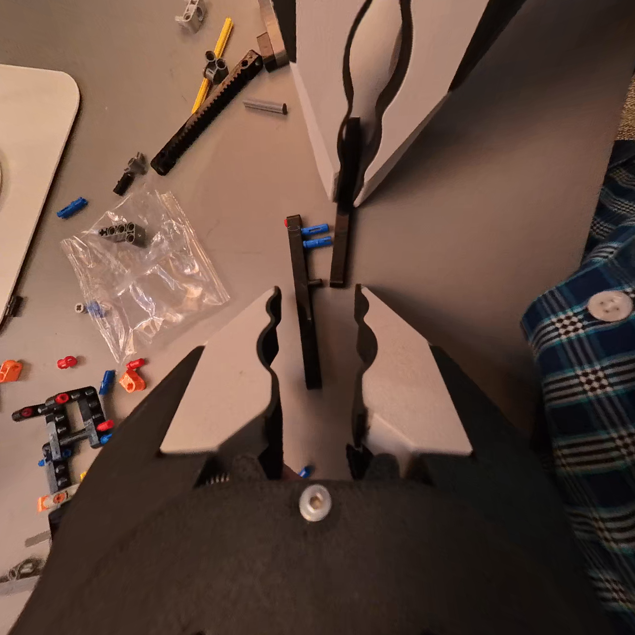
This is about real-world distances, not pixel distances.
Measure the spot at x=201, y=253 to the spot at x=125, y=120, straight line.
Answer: 12.8 centimetres.
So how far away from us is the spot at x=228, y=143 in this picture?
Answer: 18.1 centimetres.
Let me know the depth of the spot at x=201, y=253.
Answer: 17.6 centimetres.
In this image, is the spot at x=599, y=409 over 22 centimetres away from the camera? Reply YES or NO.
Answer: NO.
